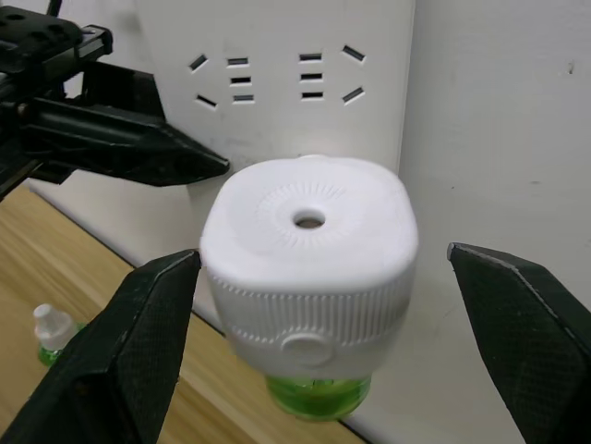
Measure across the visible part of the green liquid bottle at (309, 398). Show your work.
Real size ≈ 3.4 cm
Endpoints: (271, 398), (364, 399)
Size in pixels = √((364 - 271)² + (399 - 398)²) = 93 px
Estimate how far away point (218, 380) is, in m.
0.342
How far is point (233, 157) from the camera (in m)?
0.132
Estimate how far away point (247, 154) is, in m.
0.130
